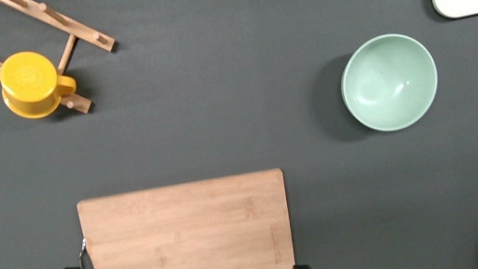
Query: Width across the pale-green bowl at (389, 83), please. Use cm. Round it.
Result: 13 cm
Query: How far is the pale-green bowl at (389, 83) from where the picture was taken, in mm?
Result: 544 mm
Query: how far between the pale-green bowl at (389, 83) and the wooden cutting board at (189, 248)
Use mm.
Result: 405 mm
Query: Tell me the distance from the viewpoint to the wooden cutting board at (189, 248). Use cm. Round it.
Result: 58 cm
